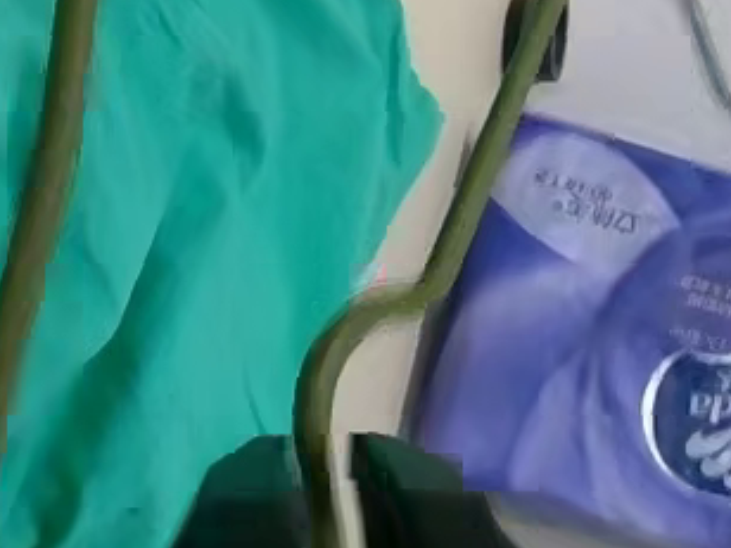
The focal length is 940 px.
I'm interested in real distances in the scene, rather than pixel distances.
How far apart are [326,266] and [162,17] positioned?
5.50 inches

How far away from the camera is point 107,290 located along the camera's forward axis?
199 mm

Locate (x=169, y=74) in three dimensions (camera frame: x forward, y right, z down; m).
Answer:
(0.230, -0.048, -0.048)

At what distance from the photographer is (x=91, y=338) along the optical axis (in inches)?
7.95

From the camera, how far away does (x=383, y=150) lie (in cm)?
39.3

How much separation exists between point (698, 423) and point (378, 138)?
0.319 metres

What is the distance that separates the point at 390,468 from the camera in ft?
0.288

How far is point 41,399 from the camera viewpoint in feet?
0.629

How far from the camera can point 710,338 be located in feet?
1.981

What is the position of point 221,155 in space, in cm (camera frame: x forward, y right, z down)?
(26.7, -4.0, -3.3)

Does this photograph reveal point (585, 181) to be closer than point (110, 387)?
No

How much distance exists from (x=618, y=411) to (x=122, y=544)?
42.3 centimetres

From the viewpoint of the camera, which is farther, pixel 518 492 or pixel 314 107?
pixel 518 492

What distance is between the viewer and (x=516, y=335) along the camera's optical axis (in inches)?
22.70

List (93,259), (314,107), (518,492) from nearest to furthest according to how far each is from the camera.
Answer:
(93,259)
(314,107)
(518,492)

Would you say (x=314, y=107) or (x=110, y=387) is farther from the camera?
(x=314, y=107)

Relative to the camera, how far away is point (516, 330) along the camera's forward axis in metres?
0.578

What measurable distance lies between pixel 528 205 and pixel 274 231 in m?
0.323

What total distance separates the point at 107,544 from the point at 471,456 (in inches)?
14.44

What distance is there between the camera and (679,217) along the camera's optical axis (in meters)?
0.621

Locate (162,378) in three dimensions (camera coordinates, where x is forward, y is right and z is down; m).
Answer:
(0.229, -0.050, 0.026)

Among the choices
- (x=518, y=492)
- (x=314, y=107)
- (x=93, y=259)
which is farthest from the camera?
(x=518, y=492)

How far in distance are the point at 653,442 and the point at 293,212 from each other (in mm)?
346
